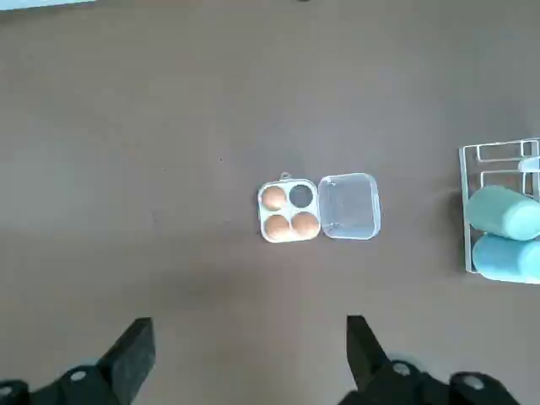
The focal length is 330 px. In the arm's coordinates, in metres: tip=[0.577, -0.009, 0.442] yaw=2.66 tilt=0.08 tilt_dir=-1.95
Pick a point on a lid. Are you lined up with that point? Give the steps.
Lid: pixel (349, 207)
Where the gripper would land: (269, 227)
Error right in the image ≈ 0.136 m
Error up in the image ≈ 0.033 m
Image right, in the arm's axes = (cos(yaw), sin(yaw)) = (cos(2.66), sin(2.66)) = (-0.886, 0.463)
Image up, in the arm's axes = (-sin(yaw), cos(yaw)) = (-0.463, -0.886)
Move = error right * image right + error up * image up = 0.136 * (-0.886, 0.463) + 0.033 * (-0.463, -0.886) = (-0.136, 0.034) m
New position = tip + move = (0.577, -0.009) + (-0.136, 0.034) = (0.441, 0.025) m
Length of the move = sqrt((-0.136)^2 + 0.034^2) = 0.140 m
Lined up (within 0.02 m)? 0.140 >= 0.02, so no
